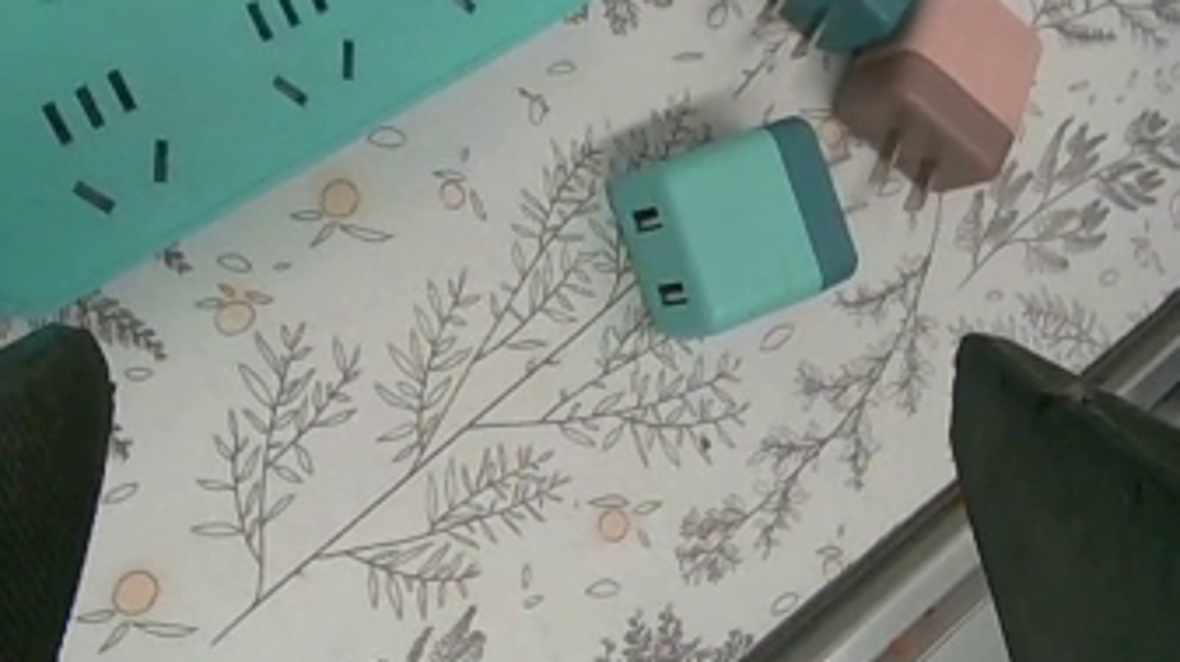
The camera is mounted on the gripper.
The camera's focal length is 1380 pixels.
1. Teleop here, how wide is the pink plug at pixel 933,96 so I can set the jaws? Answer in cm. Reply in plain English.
Measured across, the pink plug at pixel 933,96 comes to 5.4 cm.
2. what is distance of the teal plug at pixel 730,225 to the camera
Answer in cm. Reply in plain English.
The camera sees the teal plug at pixel 730,225 at a depth of 30.7 cm.
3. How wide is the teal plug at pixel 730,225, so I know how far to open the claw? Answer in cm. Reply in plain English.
The breadth of the teal plug at pixel 730,225 is about 4.9 cm.
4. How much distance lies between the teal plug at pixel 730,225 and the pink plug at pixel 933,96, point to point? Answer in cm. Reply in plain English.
The distance of the teal plug at pixel 730,225 from the pink plug at pixel 933,96 is about 7.2 cm.
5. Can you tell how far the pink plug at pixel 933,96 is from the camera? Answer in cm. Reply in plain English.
The camera sees the pink plug at pixel 933,96 at a depth of 34.1 cm.
